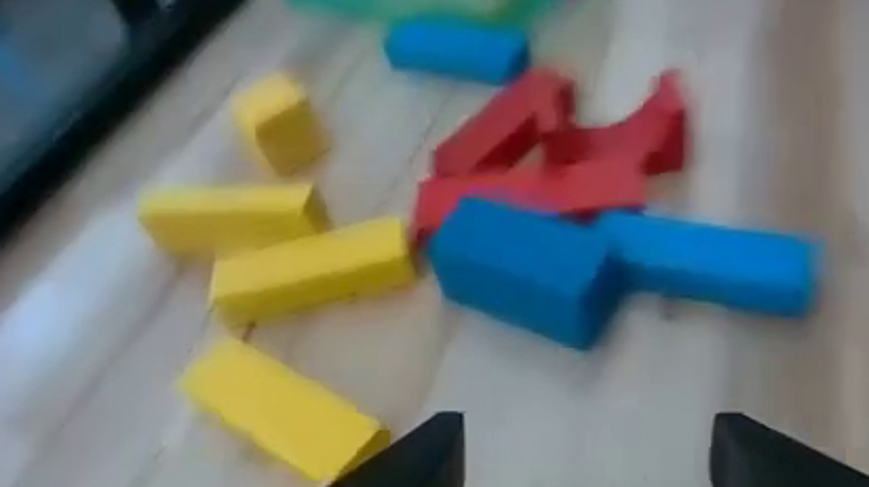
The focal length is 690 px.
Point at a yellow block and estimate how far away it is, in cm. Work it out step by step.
Pixel: (268, 403)
Edge pixels: (261, 448), (304, 378)
Size in pixels = √((304 - 261)² + (448 - 378)²) = 82 px
Physical size ≈ 2.5 cm
Depth = focal length × physical size / size in pixels = 690 × 2.5 / 82 = 21.0 cm
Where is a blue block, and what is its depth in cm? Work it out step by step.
Pixel: (528, 268)
Edge pixels: (437, 233), (618, 303)
Size in pixels = √((618 - 437)² + (303 - 233)²) = 194 px
Physical size ≈ 6.7 cm
Depth = focal length × physical size / size in pixels = 690 × 6.7 / 194 = 23.8 cm
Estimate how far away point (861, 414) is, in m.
0.21
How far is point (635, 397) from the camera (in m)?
0.22
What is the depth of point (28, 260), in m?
0.30
